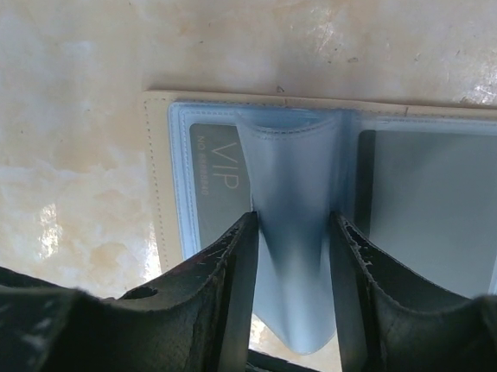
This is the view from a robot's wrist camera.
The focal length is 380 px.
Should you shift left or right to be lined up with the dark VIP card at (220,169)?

Left.

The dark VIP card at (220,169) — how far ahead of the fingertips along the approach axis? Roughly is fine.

About 17 millimeters.

